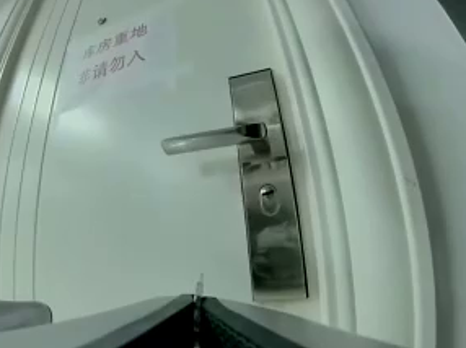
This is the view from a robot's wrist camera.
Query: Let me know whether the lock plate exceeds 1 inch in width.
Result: Yes.
